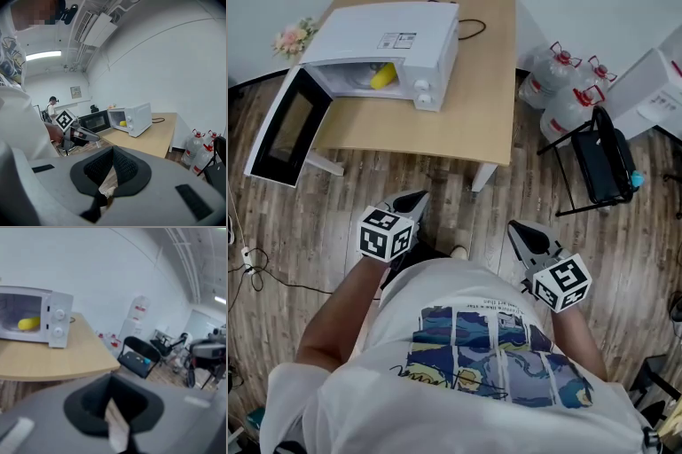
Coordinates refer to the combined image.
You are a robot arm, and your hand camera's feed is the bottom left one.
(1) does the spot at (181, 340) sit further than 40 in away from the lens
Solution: Yes
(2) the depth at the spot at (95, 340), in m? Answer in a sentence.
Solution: The z-distance from the camera to the spot at (95, 340) is 0.545 m.
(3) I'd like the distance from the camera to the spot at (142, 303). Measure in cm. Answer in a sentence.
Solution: The spot at (142, 303) sits 130.9 cm from the camera.
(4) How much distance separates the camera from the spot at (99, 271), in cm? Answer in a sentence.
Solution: The spot at (99, 271) appears at a camera distance of 87.8 cm.
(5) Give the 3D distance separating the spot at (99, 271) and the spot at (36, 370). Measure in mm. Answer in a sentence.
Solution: distance from the spot at (99, 271) to the spot at (36, 370) is roughly 1222 mm
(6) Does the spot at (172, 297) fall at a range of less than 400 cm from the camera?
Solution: Yes
